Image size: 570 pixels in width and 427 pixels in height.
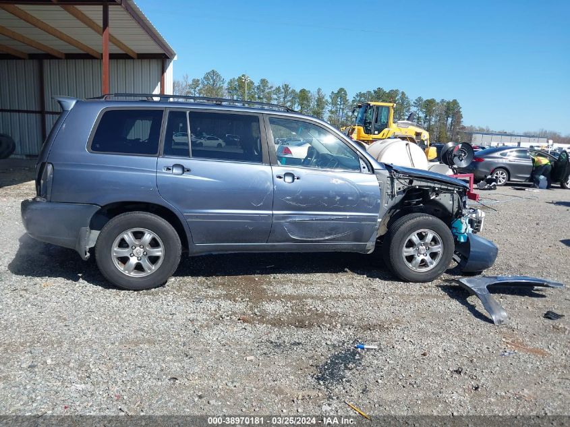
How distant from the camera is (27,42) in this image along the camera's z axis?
597 inches

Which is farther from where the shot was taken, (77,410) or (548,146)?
(548,146)

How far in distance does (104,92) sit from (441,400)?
9844 mm

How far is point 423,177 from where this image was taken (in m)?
5.41

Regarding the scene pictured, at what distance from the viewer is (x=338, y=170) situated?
16.7 feet

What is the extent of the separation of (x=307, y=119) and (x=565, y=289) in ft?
12.0

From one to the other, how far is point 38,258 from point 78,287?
4.11 ft

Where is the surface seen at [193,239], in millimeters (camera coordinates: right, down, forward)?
(-954, 276, 4828)

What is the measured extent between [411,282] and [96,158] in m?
3.71

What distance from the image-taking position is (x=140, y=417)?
2816 millimetres

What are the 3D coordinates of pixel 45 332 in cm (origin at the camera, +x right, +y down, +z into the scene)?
(-199, 98, 382)

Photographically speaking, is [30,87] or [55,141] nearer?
[55,141]

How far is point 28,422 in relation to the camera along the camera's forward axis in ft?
8.88

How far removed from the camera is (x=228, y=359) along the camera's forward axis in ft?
11.6

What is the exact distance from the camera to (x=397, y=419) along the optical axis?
2924mm

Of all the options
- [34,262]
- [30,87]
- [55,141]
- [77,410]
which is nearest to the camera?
[77,410]

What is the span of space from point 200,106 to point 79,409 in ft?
10.4

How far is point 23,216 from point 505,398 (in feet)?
15.0

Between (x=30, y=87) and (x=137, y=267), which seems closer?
(x=137, y=267)

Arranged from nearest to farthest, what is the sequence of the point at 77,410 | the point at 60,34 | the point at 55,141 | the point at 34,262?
the point at 77,410, the point at 55,141, the point at 34,262, the point at 60,34

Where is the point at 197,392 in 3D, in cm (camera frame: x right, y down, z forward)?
(-59, 120, 310)

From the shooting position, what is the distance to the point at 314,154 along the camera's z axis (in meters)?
5.12

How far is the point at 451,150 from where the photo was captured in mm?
13000
